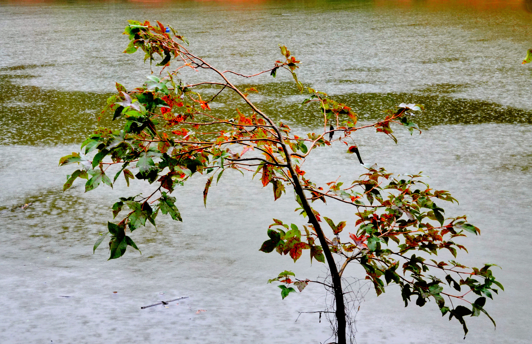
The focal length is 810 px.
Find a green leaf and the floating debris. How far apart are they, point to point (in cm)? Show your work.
Green leaf: pixel (117, 240), depth: about 270.7 cm
Floating debris: pixel (164, 302), depth: about 389.2 cm
Gap across the image: about 40.0 cm
Depth gap = 389.2 - 270.7 = 118.5 cm
Total distance = sqrt(gap across the image^2 + depth gap^2) = sqrt(40.0^2 + 118.5^2) = 125.1 cm
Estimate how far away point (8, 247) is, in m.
4.529
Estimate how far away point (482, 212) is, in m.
4.852
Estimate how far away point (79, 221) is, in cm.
486.2
